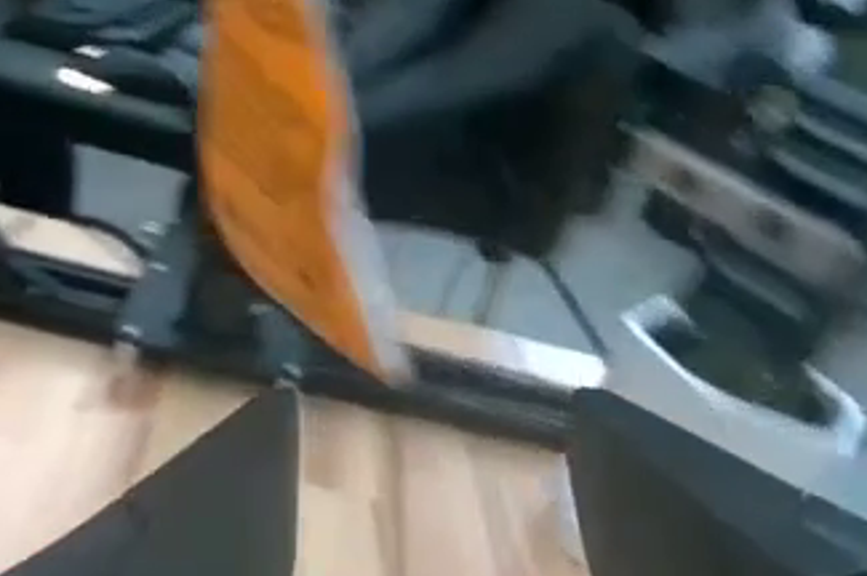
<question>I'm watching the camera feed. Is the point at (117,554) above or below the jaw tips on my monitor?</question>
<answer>below</answer>
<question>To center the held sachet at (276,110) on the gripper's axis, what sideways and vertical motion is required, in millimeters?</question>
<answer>24 mm left, 32 mm up</answer>
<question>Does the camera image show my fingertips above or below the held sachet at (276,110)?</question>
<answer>below</answer>
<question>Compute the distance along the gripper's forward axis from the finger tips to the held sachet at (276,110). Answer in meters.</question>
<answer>around 0.043 m</answer>
